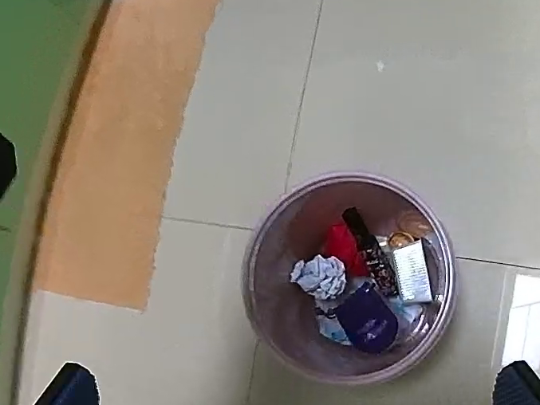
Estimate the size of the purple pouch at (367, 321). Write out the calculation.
True size ≈ 7.7 cm
Edges: (349, 295), (387, 348)
Size in pixels = √((387 - 349)² + (348 - 295)²) = 65 px
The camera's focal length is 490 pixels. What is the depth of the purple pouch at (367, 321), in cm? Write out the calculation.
Distance from the camera = focal length × true size / size in pixels = 490 × 7.7 / 65 = 58.0 cm
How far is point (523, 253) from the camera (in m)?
0.61
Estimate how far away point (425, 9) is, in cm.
71.1
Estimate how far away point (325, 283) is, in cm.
58.1
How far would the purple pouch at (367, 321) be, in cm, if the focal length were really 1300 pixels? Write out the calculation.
Distance from the camera = focal length × true size / size in pixels = 1300 × 7.7 / 65 = 154.0 cm
